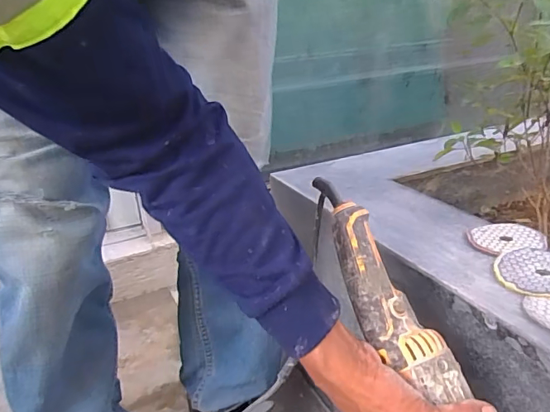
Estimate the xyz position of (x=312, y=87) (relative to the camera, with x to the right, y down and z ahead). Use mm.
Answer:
(110, -347, 1380)

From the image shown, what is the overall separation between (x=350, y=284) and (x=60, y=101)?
26.3 centimetres

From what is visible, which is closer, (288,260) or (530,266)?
(288,260)

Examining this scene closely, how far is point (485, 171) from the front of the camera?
839mm

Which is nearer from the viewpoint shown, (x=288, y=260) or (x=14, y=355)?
(x=288, y=260)

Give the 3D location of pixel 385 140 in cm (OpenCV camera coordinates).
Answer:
(34.3, -20.2, 144.2)

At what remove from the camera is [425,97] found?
1.502 m

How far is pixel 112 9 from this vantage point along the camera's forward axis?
0.838 ft

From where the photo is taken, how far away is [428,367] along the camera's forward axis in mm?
361

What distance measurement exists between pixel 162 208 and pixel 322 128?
3.590 feet

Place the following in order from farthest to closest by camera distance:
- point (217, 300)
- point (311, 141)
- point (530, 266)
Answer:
point (311, 141) > point (217, 300) > point (530, 266)

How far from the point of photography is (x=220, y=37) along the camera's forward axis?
0.496m

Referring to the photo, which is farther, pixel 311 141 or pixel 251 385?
pixel 311 141

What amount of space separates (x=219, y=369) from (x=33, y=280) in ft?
1.038

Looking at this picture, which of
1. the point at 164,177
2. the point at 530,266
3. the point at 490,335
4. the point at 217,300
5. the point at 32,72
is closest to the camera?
the point at 32,72

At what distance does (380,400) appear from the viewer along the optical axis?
1.105ft

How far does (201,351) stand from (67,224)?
31.0 centimetres

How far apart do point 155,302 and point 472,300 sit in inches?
36.26

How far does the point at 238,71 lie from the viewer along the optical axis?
1.678ft

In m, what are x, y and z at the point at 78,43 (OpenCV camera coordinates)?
(-0.101, -0.083, 0.245)

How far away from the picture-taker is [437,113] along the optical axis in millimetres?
1503

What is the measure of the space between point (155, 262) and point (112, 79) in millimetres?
1015

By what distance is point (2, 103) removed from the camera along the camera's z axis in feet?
0.933
